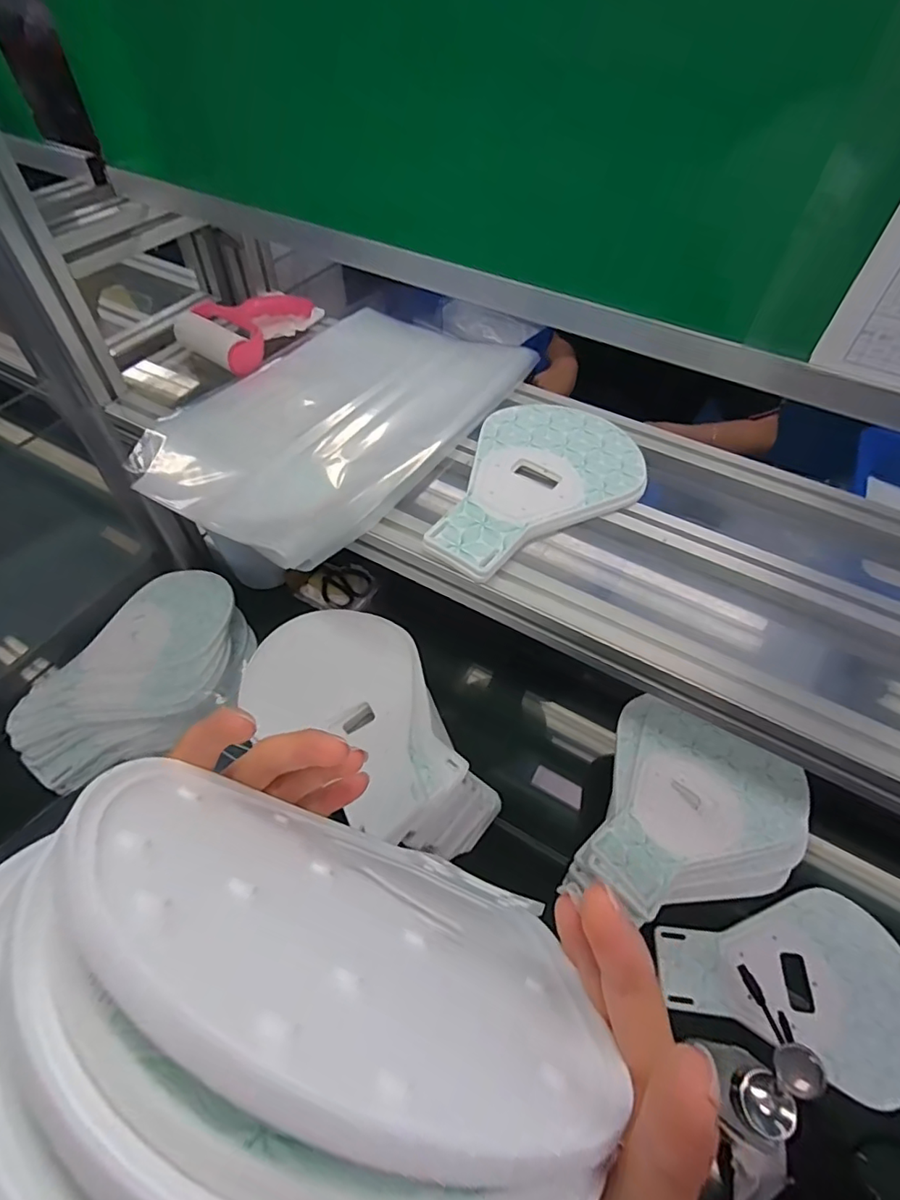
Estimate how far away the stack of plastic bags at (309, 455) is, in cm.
61.4
